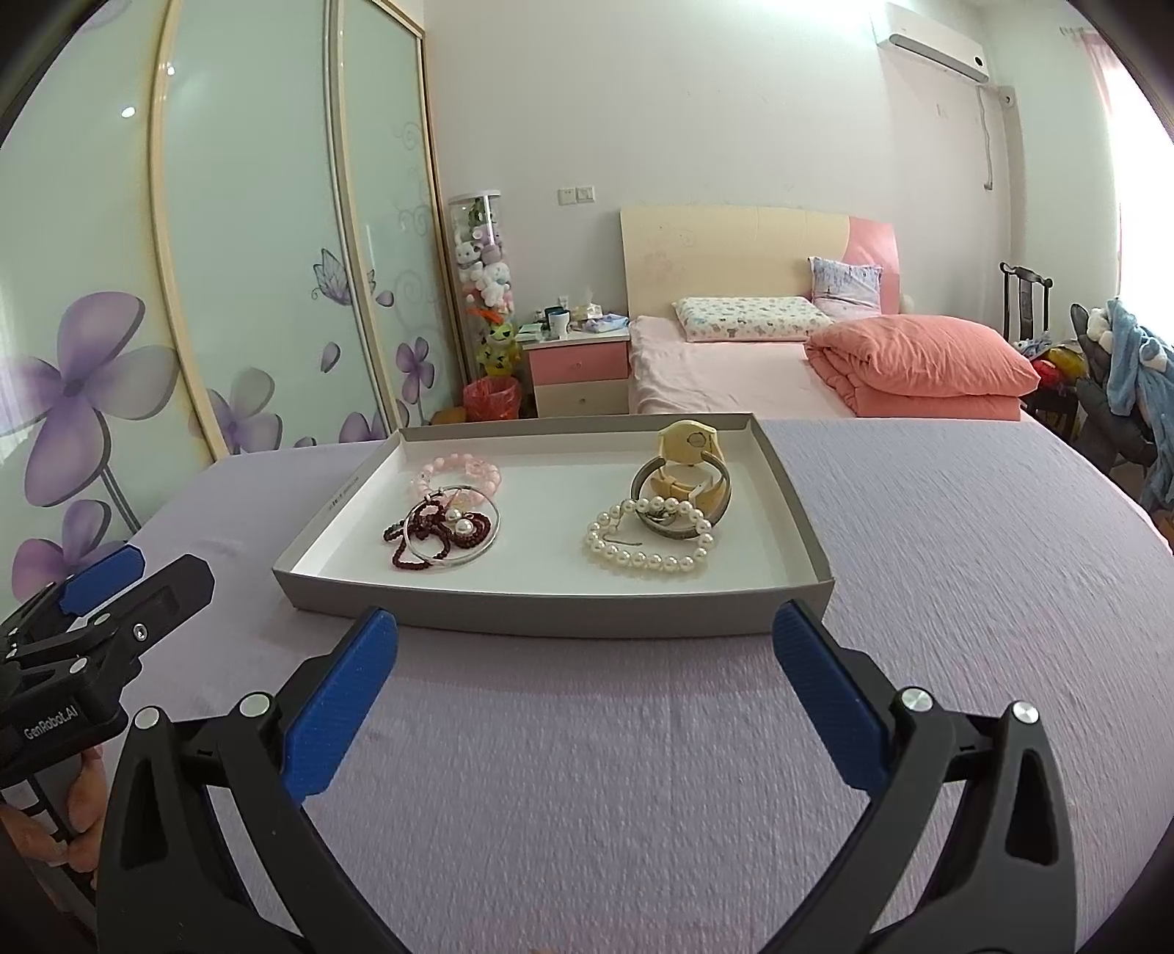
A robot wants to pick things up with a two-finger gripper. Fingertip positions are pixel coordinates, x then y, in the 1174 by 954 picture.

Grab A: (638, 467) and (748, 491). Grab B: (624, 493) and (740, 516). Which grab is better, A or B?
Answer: B

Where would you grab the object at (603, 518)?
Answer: [[618, 501], [726, 552]]

